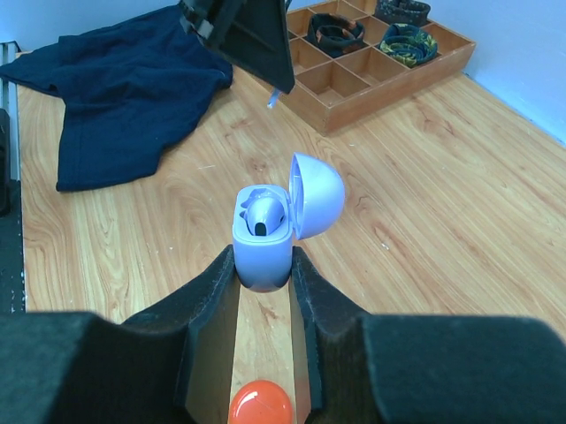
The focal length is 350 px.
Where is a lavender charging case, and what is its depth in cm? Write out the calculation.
Position in the image: (313, 202)
Endpoints: (236, 271), (323, 161)
Apparent size = √((323 - 236)² + (271 - 161)²) = 140 px
Physical size ≈ 4.8 cm
Distance from the camera = focal length · physical size / apparent size = 350 · 4.8 / 140 = 12.0 cm
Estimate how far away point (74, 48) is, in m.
0.56
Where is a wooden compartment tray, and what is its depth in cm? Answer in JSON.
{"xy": [337, 92], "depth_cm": 54.7}
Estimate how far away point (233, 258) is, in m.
0.12
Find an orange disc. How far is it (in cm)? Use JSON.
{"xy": [260, 402], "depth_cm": 26.1}
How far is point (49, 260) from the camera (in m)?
0.35
